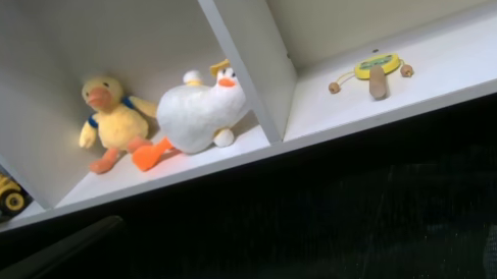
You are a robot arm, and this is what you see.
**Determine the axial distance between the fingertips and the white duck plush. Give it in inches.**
9.4 inches from the fingertips.

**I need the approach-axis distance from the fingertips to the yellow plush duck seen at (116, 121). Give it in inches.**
12.7 inches forward.

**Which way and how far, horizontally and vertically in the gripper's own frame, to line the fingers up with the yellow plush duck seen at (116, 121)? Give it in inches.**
Go 9.4 inches to the left and 5.5 inches down.

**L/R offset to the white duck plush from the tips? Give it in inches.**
From here, 3.8 inches to the left.

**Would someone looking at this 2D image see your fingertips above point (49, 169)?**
No.

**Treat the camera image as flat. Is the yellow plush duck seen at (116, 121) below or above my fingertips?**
In the camera image, the yellow plush duck seen at (116, 121) is above the fingertips.

